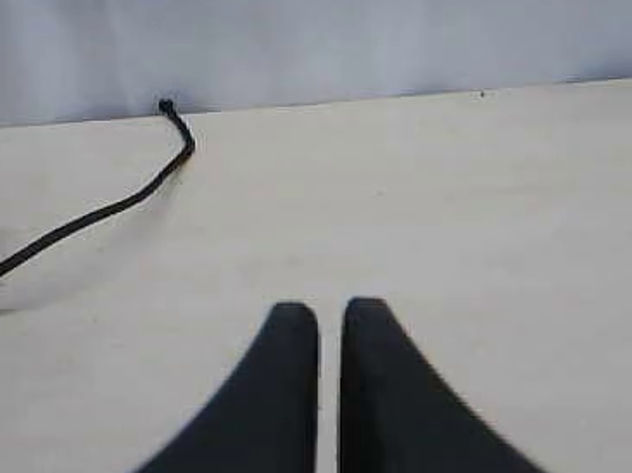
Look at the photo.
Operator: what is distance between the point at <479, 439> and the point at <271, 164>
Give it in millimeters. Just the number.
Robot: 566
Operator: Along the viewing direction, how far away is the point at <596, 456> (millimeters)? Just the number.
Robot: 387
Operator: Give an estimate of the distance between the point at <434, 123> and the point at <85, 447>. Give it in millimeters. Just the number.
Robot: 395
